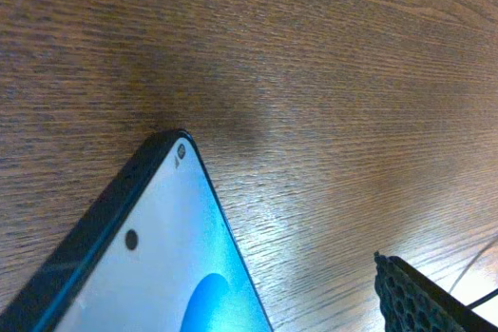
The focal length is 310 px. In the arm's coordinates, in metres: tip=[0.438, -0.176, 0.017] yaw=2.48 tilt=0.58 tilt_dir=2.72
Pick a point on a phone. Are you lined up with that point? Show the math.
Phone: pixel (143, 271)
Spot straight below the gripper: (253, 230)
Error right in the picture: about -0.040 m
Error up in the picture: about 0.026 m (measured in the arm's xy plane; from this camera angle, the point appears below the landing spot)
Picture right, in the arm's axes = (cos(yaw), sin(yaw)) = (cos(2.48), sin(2.48)) = (-0.789, 0.614)
Picture up, in the arm's axes = (-sin(yaw), cos(yaw)) = (-0.614, -0.789)
Move = error right * picture right + error up * picture up = -0.040 * (-0.789, 0.614) + 0.026 * (-0.614, -0.789) = (0.016, -0.045) m
New position = tip + move = (0.438, -0.176) + (0.016, -0.045) = (0.454, -0.221) m
Distance to move = sqrt(0.016^2 + (-0.045)^2) = 0.048 m
Lined up (within 0.02 m)? 0.048 >= 0.02, so no
